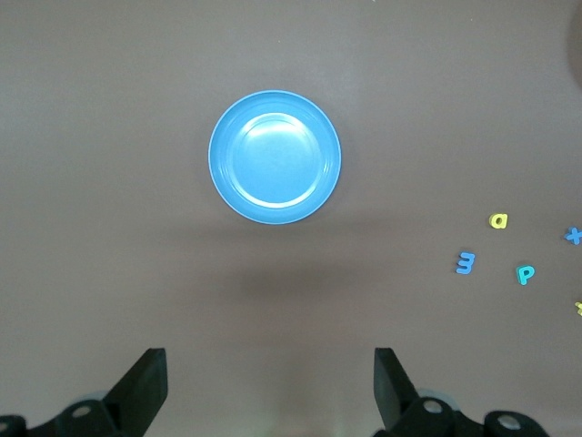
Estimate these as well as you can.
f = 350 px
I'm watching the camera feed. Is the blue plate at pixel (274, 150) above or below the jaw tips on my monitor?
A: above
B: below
A
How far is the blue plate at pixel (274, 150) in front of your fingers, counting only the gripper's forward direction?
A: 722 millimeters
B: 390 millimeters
B
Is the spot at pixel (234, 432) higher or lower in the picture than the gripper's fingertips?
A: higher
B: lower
B
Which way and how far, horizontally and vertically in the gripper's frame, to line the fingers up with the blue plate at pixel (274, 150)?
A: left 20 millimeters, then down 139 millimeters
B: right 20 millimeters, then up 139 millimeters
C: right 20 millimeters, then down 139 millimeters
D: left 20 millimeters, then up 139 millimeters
D
